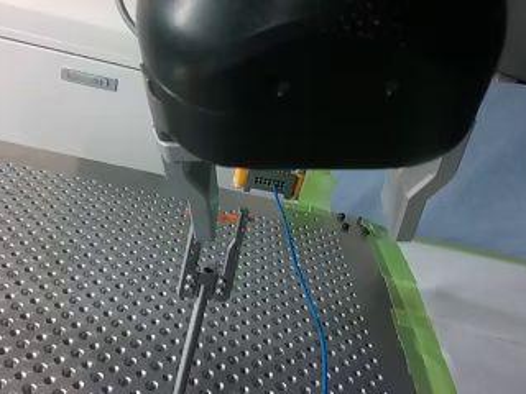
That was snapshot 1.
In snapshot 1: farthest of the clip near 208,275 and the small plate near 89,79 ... The small plate.
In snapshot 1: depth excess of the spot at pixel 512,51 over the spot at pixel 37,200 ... 0.603 meters.
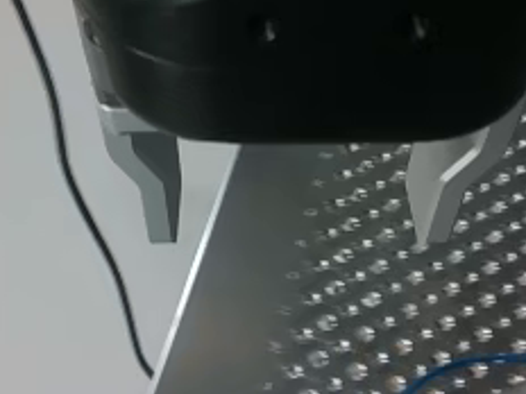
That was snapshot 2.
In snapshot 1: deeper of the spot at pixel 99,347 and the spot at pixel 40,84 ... The spot at pixel 40,84.
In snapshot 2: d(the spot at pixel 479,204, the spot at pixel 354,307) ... 0.103 meters.
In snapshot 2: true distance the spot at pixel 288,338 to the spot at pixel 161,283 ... 0.071 meters.
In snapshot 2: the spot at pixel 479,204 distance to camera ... 0.405 meters.
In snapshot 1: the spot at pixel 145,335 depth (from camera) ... 0.410 meters.
